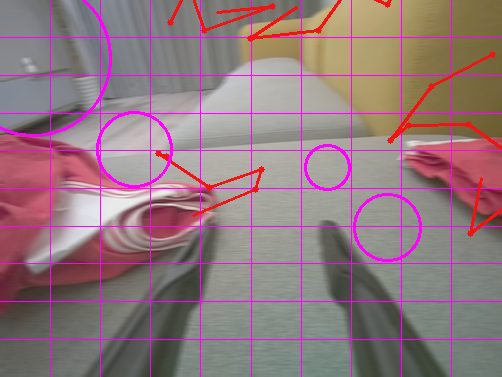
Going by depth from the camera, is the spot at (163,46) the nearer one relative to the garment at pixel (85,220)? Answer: no
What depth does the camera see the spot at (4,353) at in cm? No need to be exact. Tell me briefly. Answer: The spot at (4,353) sits 17 centimetres from the camera.
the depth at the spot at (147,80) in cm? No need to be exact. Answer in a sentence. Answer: Along the camera's viewing axis, the spot at (147,80) is 388 centimetres out.
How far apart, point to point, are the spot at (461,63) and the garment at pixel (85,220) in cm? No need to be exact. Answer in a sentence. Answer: The straight-line distance between the spot at (461,63) and the garment at pixel (85,220) is 68 centimetres.
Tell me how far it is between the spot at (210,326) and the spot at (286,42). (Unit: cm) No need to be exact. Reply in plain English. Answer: Straight-line distance, the spot at (210,326) to the spot at (286,42): 295 centimetres.
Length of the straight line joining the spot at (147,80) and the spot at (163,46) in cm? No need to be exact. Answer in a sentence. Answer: distance from the spot at (147,80) to the spot at (163,46) is roughly 53 centimetres
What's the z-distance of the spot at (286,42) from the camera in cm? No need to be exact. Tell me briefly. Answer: The depth of the spot at (286,42) is 266 centimetres.
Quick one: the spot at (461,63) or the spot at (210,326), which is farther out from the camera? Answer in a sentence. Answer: Measured from the camera, the farther of the spot at (210,326) and the spot at (461,63) is the spot at (461,63).
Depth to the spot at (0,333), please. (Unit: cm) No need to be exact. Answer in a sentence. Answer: In this image, the depth of the spot at (0,333) is roughly 19 centimetres.
